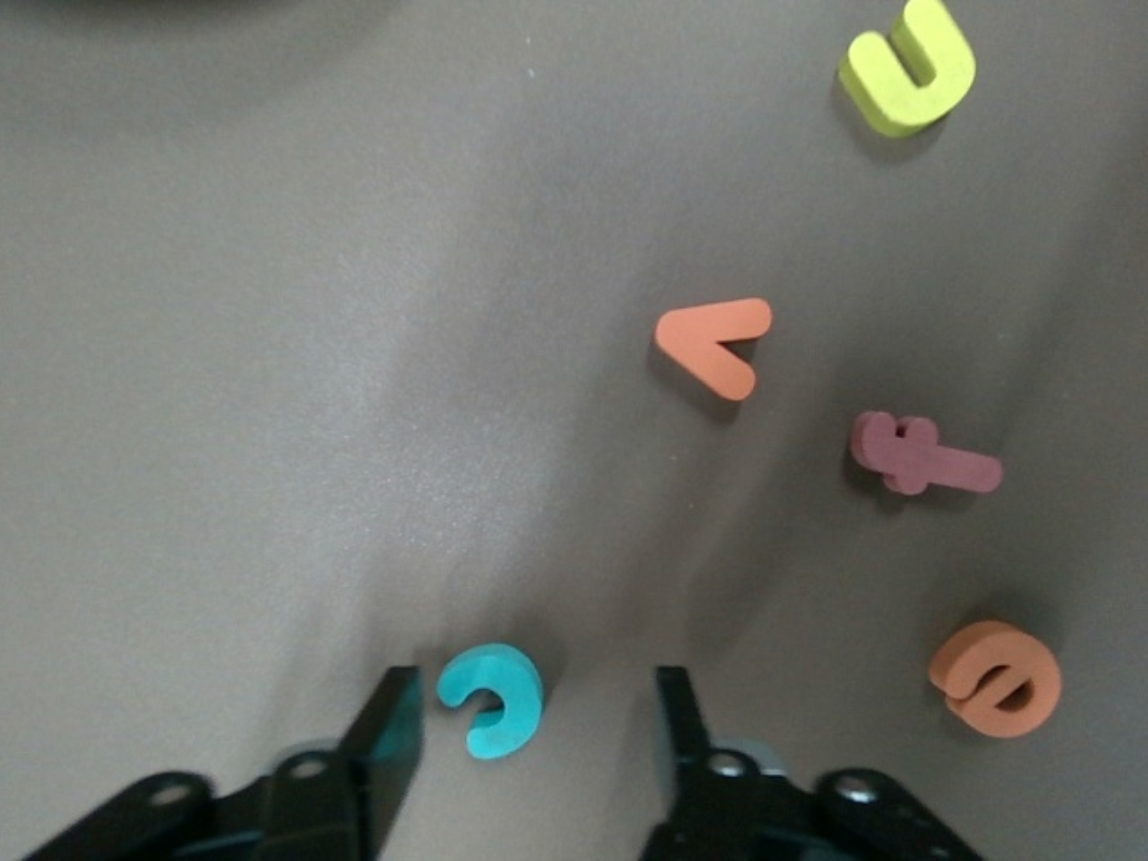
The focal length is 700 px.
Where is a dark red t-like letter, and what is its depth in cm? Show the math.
Pixel: (922, 452)
Edge pixels: (850, 447), (1001, 470)
Span in the image = √((1001 - 850)² + (470 - 447)²) = 153 px
Real span ≈ 3.4 cm
Distance = focal length × real span / span in the image = 700 × 3.4 / 153 = 15.6 cm
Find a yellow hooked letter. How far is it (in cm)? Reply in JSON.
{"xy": [908, 65], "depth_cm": 15.7}
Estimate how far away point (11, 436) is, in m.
0.163
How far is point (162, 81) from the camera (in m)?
0.158
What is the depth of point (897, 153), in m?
0.159
